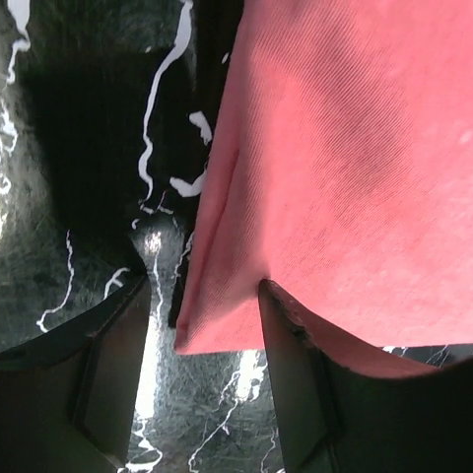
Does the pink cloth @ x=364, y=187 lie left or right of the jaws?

right

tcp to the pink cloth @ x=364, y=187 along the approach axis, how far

21 millimetres

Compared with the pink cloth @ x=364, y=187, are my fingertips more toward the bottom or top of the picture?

bottom

